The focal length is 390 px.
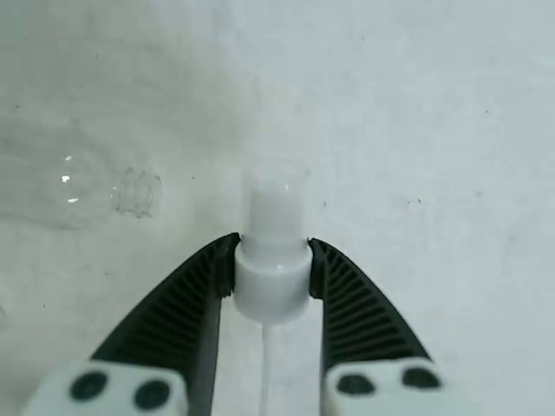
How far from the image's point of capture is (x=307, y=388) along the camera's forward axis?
22.4cm

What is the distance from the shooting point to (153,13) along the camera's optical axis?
14.9 centimetres

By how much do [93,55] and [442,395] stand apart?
16.5cm

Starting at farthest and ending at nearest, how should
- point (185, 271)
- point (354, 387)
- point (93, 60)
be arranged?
point (93, 60) → point (185, 271) → point (354, 387)

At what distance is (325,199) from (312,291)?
0.056 metres

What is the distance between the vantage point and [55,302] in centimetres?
20.6

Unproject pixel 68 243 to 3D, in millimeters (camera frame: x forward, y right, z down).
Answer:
(190, -105, 17)

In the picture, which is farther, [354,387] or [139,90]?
[139,90]

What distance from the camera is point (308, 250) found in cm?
12.9

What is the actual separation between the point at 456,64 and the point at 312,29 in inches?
2.26

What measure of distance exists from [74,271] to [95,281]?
1.1 centimetres

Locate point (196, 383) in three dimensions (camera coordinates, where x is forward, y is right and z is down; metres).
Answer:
(0.082, -0.018, 0.037)

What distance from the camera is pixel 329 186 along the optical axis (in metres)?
0.173

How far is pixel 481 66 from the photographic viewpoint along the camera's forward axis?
152 mm

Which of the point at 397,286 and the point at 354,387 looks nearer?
the point at 354,387

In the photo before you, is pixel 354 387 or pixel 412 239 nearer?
pixel 354 387

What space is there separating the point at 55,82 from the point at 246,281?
11.7 centimetres

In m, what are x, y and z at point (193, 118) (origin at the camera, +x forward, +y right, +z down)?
(0.163, -0.038, -0.038)

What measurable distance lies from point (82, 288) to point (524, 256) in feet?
0.712

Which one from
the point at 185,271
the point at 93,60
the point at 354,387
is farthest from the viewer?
the point at 93,60

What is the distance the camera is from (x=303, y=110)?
160 mm

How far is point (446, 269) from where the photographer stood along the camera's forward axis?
18.8cm

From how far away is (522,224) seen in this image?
178 mm
